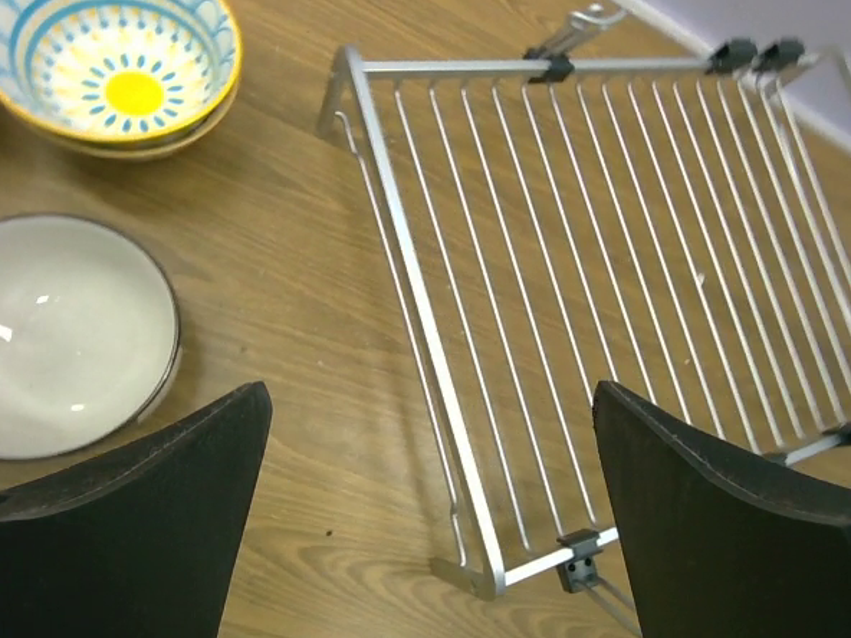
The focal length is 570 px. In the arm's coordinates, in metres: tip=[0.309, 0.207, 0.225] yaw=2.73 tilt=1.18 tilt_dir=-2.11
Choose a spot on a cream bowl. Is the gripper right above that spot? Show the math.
Cream bowl: at (82, 305)
Going straight down, the gripper lands at: (338, 449)
Offset right in the picture ≈ -0.139 m
Offset up in the picture ≈ 0.069 m
Picture right, in the arm's axes = (cos(yaw), sin(yaw)) = (cos(2.73), sin(2.73)) = (-0.916, 0.400)
Picture up, in the arm's axes = (-sin(yaw), cos(yaw)) = (-0.400, -0.916)
Move = offset right × picture right + offset up × picture up = -0.139 × (-0.916, 0.400) + 0.069 × (-0.400, -0.916) = (0.100, -0.119) m
Target = tip + move = (0.309, 0.207) + (0.100, -0.119) = (0.409, 0.088) m
Distance to move = √(0.100² + (-0.119)²) = 0.155 m
Lined up (within 0.02 m)? 0.155 ≥ 0.02, so no
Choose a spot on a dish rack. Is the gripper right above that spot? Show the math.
Dish rack: at (636, 232)
Going straight down, the gripper lands at: (338, 449)
Offset right in the picture ≈ 0.230 m
Offset up in the picture ≈ 0.176 m
Picture right, in the arm's axes = (cos(yaw), sin(yaw)) = (cos(2.73), sin(2.73)) = (-0.916, 0.400)
Picture up, in the arm's axes = (-sin(yaw), cos(yaw)) = (-0.400, -0.916)
Move = offset right × picture right + offset up × picture up = 0.230 × (-0.916, 0.400) + 0.176 × (-0.400, -0.916) = (-0.281, -0.069) m
Target = tip + move = (0.309, 0.207) + (-0.281, -0.069) = (0.028, 0.138) m
Distance to move = √((-0.281)² + (-0.069)²) = 0.289 m
Lined up (within 0.02 m)? 0.289 ≥ 0.02, so no
